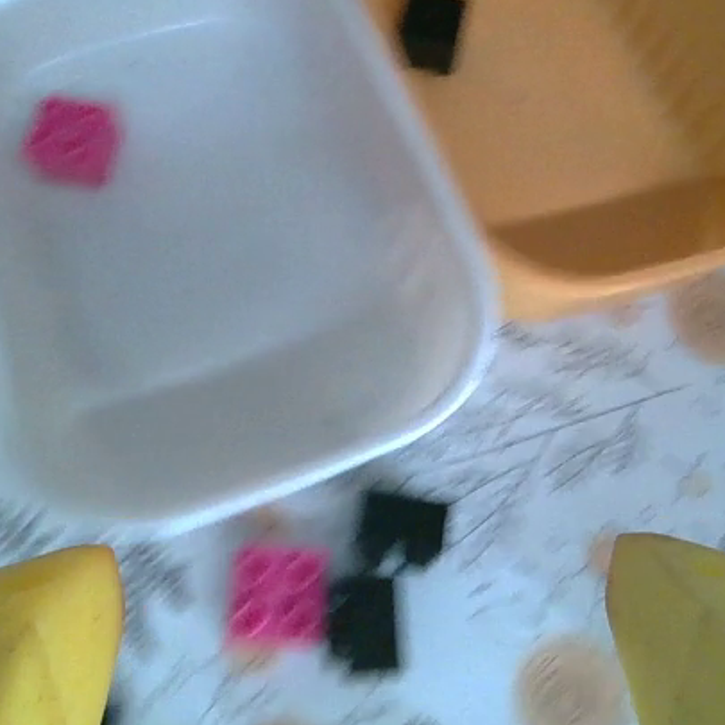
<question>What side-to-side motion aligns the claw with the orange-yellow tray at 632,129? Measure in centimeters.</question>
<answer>13.5 cm right</answer>
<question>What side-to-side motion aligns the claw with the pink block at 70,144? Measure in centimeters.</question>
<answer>11.6 cm left</answer>
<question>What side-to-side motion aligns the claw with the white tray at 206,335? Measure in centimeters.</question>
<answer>6.1 cm left</answer>
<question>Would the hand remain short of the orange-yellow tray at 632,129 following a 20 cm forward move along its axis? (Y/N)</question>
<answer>Y</answer>
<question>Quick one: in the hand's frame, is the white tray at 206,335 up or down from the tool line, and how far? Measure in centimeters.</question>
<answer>5.8 cm down</answer>
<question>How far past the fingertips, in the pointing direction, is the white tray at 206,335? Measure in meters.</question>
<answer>0.183 m</answer>
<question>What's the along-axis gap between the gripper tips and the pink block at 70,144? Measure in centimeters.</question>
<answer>21.4 cm</answer>
